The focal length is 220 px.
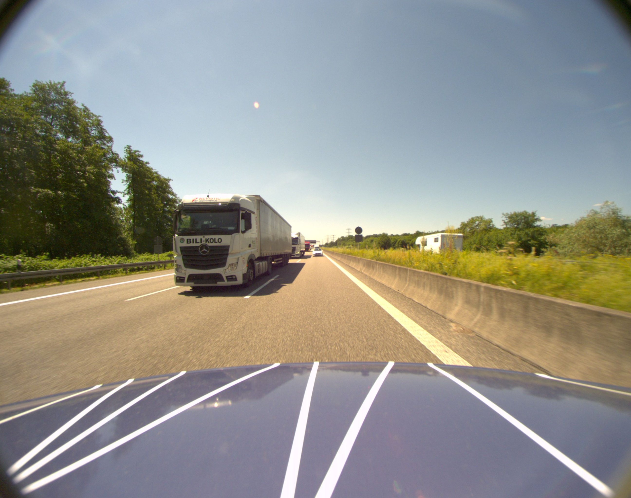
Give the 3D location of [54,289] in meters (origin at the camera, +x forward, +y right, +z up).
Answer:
(10.45, -12.37, -1.82)

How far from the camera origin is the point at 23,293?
9754 millimetres

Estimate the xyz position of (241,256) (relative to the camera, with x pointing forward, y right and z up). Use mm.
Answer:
(8216, -2808, -182)

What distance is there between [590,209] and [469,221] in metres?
44.6

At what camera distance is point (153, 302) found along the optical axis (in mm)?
7322

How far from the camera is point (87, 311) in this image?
6.40 m

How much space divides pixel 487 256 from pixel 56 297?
15904mm

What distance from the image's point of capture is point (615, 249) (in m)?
21.3

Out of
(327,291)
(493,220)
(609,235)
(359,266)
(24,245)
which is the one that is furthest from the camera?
(493,220)

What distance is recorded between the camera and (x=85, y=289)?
33.5 feet

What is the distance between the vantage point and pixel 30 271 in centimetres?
1189

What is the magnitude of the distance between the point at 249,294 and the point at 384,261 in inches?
239

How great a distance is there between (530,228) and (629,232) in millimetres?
17984

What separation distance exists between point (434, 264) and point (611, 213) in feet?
106

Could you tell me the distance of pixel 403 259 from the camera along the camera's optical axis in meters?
8.65

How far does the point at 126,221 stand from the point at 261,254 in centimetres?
4267

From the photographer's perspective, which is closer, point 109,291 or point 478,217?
point 109,291

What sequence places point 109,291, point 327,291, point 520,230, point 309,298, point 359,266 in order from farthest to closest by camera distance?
point 520,230, point 359,266, point 109,291, point 327,291, point 309,298

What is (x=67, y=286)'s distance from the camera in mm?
11349

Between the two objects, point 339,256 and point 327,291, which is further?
point 339,256

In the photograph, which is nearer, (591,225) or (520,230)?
(591,225)

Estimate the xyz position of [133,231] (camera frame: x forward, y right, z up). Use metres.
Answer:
(35.45, -29.36, 3.16)

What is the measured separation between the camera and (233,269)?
7.95m
